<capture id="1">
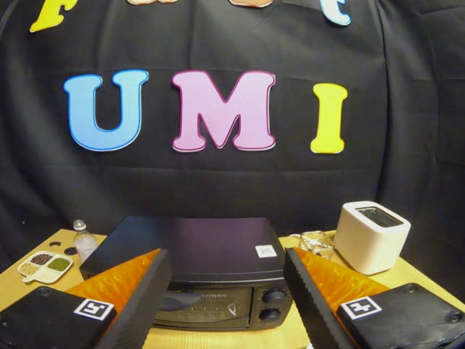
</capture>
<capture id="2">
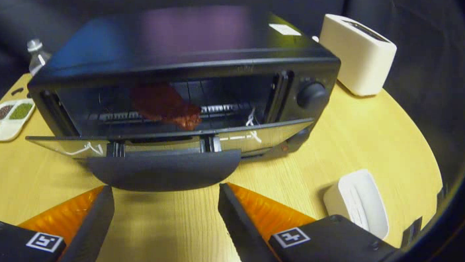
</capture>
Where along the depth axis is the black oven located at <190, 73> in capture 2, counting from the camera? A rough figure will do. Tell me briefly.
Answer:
The black oven located at <190, 73> in capture 2 sits about 173 millimetres away.
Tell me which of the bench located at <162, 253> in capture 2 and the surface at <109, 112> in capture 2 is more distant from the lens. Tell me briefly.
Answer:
The surface at <109, 112> in capture 2 is the more distant one.
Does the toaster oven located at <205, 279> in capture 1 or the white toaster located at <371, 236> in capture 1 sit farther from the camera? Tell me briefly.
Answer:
The white toaster, by depth.
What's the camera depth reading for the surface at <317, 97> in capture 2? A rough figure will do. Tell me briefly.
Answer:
It's about 225 millimetres away.
